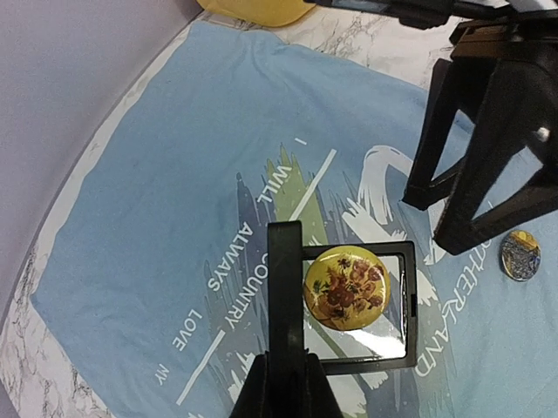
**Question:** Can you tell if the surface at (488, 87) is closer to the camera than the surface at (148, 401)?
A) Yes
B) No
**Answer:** A

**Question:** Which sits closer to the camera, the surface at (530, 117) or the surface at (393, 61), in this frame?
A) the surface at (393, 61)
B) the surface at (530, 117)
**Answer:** B

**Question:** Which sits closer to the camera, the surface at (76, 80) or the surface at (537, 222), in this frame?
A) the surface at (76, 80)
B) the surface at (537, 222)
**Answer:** B

